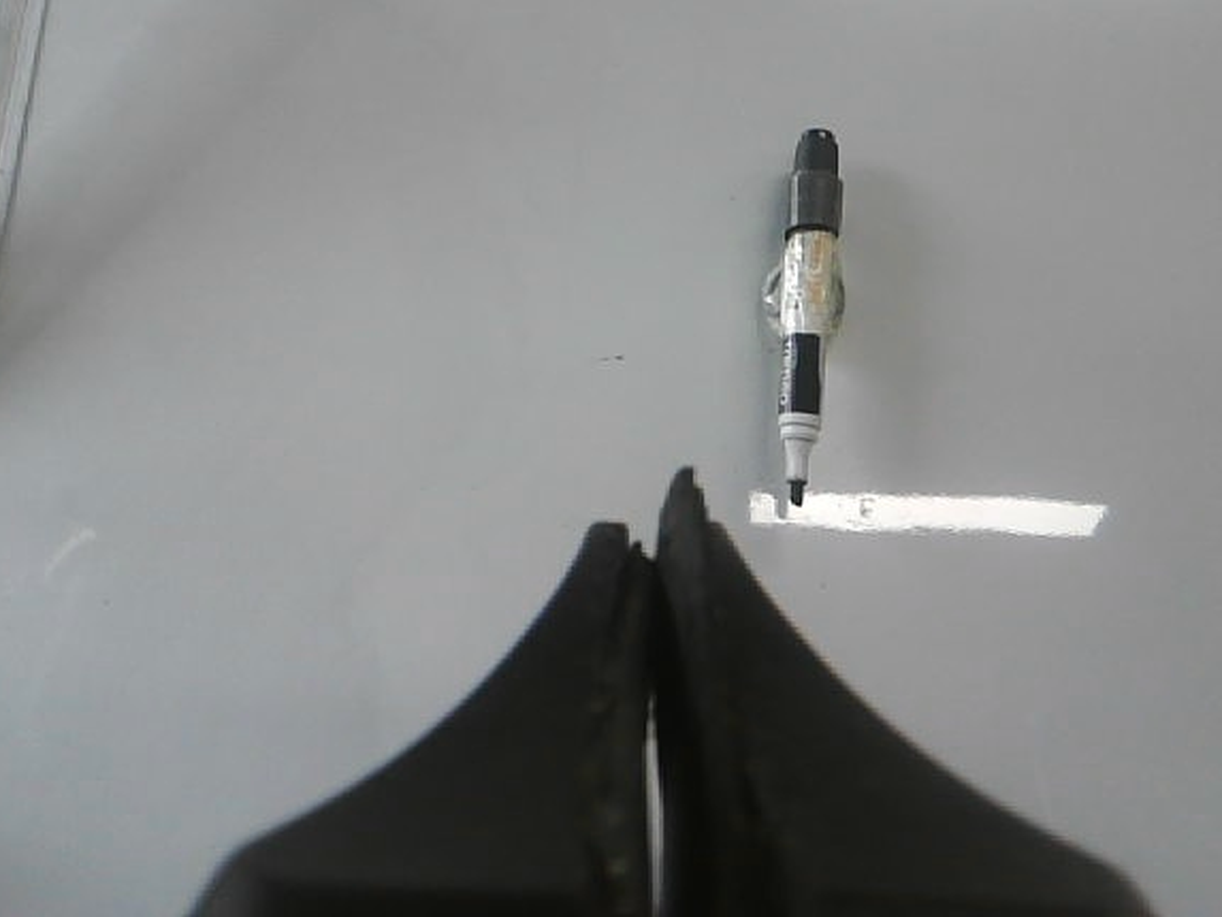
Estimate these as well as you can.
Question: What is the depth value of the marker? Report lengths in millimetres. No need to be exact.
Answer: 364 mm

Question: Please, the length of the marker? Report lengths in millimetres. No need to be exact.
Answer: 117 mm

